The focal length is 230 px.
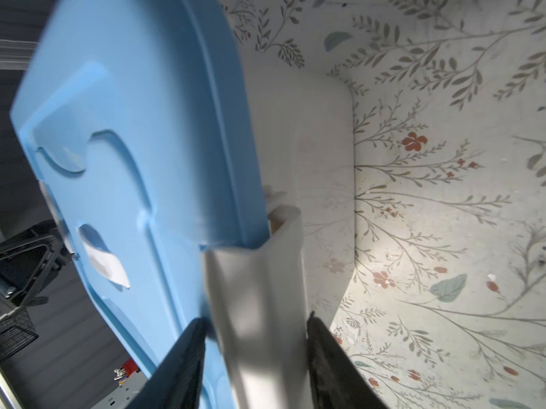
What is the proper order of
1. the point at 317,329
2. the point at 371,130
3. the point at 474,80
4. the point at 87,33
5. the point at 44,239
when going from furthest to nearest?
1. the point at 44,239
2. the point at 371,130
3. the point at 474,80
4. the point at 317,329
5. the point at 87,33

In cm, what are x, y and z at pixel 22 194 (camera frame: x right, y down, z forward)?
(-64.4, -2.3, 53.8)

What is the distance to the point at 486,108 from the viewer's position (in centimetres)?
15.5

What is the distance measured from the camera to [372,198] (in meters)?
0.216

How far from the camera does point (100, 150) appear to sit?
0.084 m

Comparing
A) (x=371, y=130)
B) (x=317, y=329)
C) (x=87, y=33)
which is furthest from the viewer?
(x=371, y=130)

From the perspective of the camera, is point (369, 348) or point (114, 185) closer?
point (114, 185)

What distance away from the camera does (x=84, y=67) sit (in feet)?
0.217

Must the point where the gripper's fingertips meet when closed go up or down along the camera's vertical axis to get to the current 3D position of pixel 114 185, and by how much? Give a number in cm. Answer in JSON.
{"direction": "up", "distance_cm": 5.6}

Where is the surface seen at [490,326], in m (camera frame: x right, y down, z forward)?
(0.171, 0.090, 0.197)

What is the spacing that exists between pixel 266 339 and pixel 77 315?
84.9 cm

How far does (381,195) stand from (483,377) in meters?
0.169

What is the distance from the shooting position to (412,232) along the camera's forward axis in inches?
8.15

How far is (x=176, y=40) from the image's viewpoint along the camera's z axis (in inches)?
1.84

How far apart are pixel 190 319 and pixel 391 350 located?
0.835 ft

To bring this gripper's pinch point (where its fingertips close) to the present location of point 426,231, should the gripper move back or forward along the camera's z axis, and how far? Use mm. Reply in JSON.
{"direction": "forward", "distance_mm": 105}

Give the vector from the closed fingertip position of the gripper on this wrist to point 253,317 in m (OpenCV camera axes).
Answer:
(0.002, -0.017, -0.027)

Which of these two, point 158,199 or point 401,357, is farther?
point 401,357

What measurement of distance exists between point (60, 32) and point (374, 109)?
19.4cm

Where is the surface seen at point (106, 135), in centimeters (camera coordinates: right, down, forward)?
(-6.0, -2.3, 7.8)

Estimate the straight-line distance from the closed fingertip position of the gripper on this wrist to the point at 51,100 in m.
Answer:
0.136

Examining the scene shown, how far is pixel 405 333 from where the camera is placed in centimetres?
24.3

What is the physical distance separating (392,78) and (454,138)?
0.058 meters

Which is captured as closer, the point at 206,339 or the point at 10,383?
the point at 206,339

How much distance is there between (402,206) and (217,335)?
184mm

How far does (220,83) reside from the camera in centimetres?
5.2

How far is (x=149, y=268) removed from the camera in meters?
0.099
